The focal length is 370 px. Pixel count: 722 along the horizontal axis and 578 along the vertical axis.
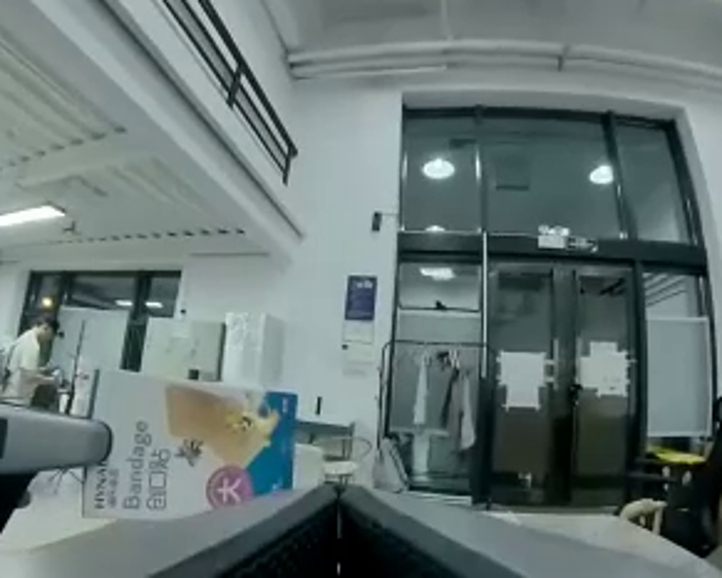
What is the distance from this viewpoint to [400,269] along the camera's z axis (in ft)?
12.862

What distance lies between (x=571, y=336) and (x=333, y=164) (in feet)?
10.009

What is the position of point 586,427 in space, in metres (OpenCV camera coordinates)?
(2.173, 1.301, 3.174)

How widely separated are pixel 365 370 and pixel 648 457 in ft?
9.643

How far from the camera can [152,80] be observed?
5.558 feet

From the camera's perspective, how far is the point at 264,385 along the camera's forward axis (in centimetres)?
321.9

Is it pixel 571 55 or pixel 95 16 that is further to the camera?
pixel 571 55

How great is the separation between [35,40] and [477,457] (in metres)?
4.235

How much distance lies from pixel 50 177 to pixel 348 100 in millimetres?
3242

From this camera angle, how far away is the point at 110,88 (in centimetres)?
148.6

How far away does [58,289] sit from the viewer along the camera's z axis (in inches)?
188.35

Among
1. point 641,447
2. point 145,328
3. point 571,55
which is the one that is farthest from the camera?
point 145,328

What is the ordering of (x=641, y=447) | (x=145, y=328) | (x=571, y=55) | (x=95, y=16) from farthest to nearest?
(x=145, y=328), (x=571, y=55), (x=641, y=447), (x=95, y=16)

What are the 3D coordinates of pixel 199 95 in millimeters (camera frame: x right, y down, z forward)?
(-928, -1143, 1970)

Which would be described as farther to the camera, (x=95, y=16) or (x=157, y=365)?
(x=157, y=365)

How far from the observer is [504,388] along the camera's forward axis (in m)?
3.403

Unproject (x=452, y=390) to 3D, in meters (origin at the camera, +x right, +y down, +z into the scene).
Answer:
(0.784, 0.858, 3.079)

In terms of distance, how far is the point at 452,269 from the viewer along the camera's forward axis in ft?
12.557

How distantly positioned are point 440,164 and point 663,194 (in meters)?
2.661

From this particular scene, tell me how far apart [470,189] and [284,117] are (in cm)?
223.8

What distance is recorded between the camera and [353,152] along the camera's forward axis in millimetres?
4059

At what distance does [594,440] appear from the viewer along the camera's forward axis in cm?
313.2
